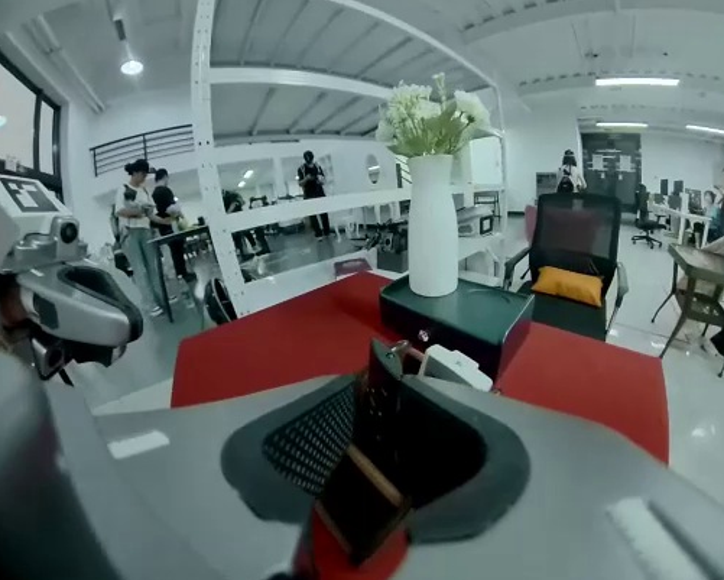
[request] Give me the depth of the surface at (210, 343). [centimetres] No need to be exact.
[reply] 47 cm
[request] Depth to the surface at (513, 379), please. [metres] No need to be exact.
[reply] 0.26 m
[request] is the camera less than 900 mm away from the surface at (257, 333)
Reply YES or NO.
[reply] YES
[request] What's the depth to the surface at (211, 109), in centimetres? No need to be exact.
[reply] 54 cm
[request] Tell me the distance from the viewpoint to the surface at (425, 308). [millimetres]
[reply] 352 mm
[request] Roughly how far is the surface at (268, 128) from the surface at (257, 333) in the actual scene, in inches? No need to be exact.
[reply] 40 in
